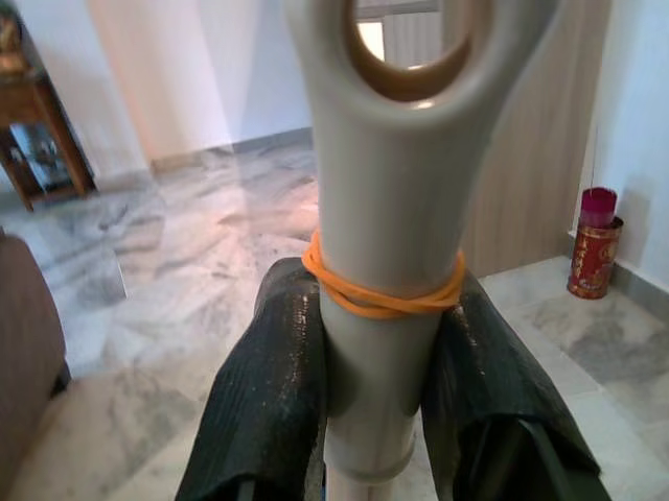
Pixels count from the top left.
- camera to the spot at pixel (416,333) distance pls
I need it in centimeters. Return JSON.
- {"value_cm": 6.6}
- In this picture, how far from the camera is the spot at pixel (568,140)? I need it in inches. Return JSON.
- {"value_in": 45.6}
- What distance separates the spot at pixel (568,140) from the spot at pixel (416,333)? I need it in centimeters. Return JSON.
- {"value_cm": 129.5}
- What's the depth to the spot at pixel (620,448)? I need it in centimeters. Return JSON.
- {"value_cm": 84.1}
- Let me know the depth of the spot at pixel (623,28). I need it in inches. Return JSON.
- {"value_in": 39.3}
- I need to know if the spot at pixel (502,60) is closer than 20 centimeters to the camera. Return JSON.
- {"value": true}
